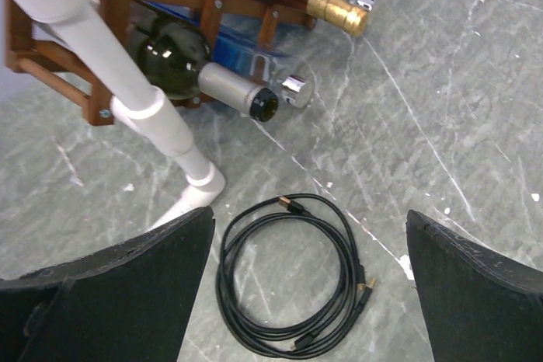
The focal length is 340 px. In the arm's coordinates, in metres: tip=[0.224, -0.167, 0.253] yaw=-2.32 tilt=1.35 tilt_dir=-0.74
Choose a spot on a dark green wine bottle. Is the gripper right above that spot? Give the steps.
Dark green wine bottle: at (168, 47)
Where the gripper would land: (330, 293)
Gap right in the picture ≈ -0.136 m
Gap up in the picture ≈ 0.184 m
Picture right, in the arm's axes = (cos(yaw), sin(yaw)) = (cos(-2.32), sin(-2.32)) = (-0.681, -0.732)
Picture up, in the arm's axes = (-sin(yaw), cos(yaw)) = (0.732, -0.681)
Move = gap right * picture right + gap up * picture up = -0.136 * (-0.681, -0.732) + 0.184 * (0.732, -0.681) = (0.227, -0.026) m
Target = tip + move = (0.224, -0.167) + (0.227, -0.026) = (0.451, -0.193) m
Distance to move = sqrt(0.227^2 + (-0.026)^2) = 0.228 m
Lined up (within 0.02 m)? 0.228 >= 0.02, so no
